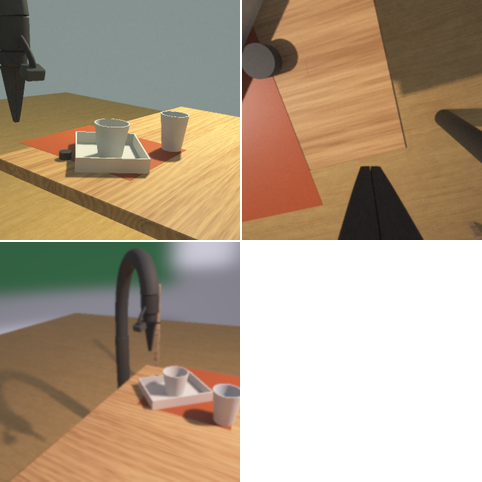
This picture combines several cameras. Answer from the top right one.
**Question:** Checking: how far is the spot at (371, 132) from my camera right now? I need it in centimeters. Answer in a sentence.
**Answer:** The distance between the lens and the spot at (371, 132) is 20.9 centimeters.

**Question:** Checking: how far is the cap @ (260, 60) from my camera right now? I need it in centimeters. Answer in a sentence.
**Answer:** The distance between the lens and the cap @ (260, 60) is 17.0 centimeters.

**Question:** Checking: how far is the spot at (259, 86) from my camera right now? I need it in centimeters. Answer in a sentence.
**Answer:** The distance between the lens and the spot at (259, 86) is 19.4 centimeters.

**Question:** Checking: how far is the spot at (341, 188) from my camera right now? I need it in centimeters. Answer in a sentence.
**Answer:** The distance between the lens and the spot at (341, 188) is 120.8 centimeters.

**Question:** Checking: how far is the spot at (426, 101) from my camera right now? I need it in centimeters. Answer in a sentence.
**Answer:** The distance between the lens and the spot at (426, 101) is 104.7 centimeters.

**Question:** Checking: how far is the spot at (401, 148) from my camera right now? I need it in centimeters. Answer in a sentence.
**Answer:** The distance between the lens and the spot at (401, 148) is 21.5 centimeters.

